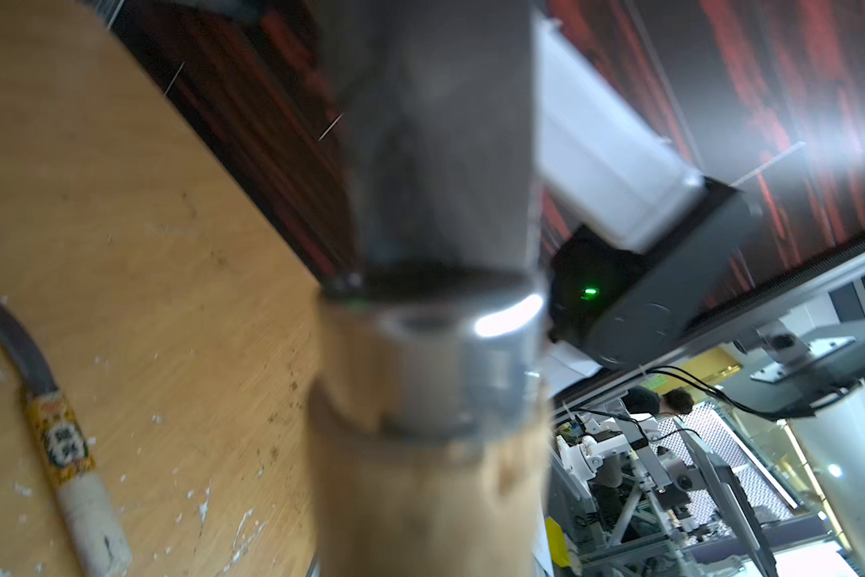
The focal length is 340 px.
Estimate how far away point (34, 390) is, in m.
0.24
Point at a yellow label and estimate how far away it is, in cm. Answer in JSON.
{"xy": [62, 444], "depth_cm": 23.4}
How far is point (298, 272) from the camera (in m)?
0.58
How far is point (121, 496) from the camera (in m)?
0.26
